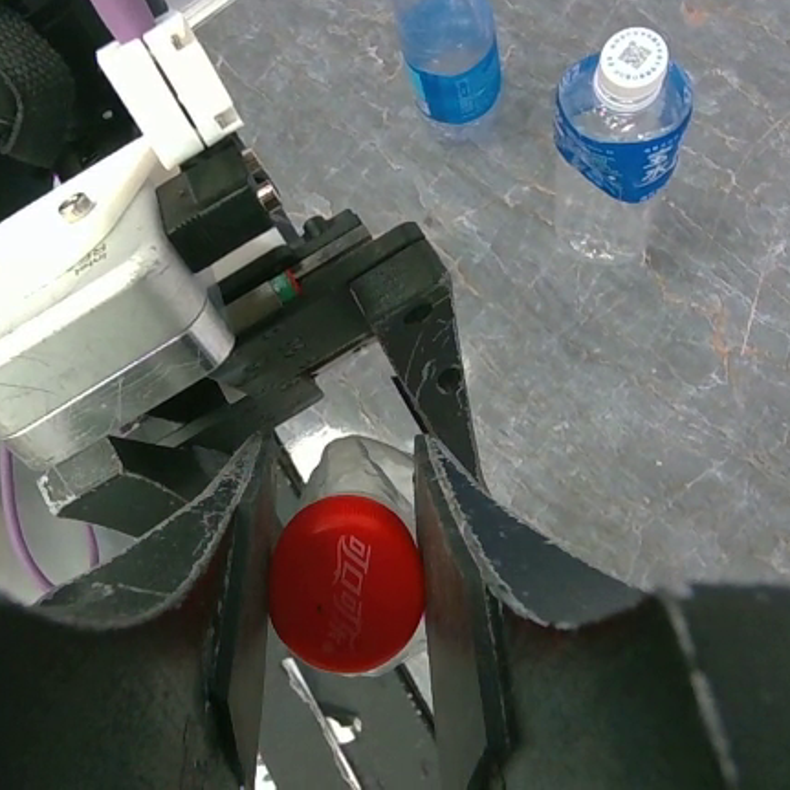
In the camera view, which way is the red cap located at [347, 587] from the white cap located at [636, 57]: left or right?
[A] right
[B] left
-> [B]
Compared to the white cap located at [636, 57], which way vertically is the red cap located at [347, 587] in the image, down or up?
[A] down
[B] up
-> [A]
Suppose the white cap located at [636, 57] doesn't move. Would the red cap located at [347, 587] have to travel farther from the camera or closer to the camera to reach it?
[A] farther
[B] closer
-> [A]
